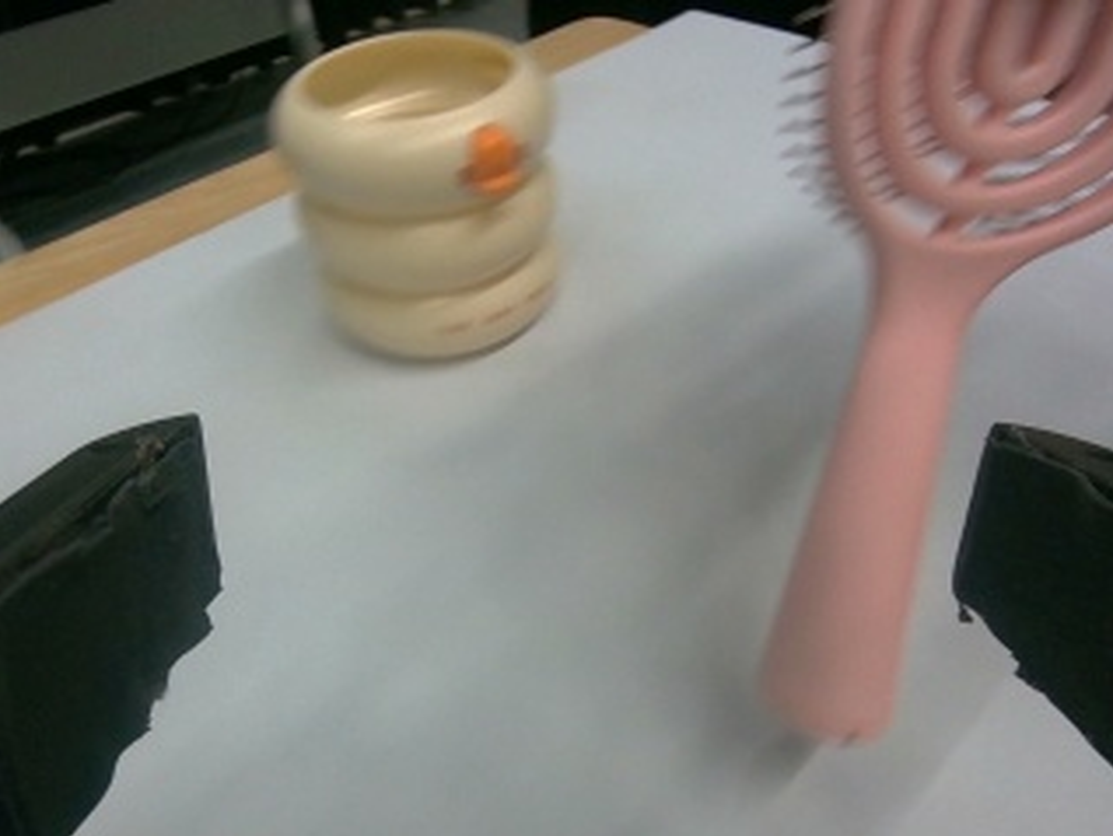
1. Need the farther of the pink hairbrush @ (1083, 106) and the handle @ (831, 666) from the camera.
the handle
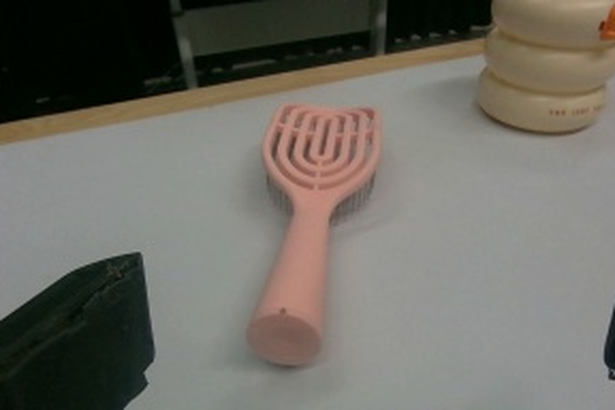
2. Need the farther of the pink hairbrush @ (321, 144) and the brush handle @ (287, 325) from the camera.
the pink hairbrush
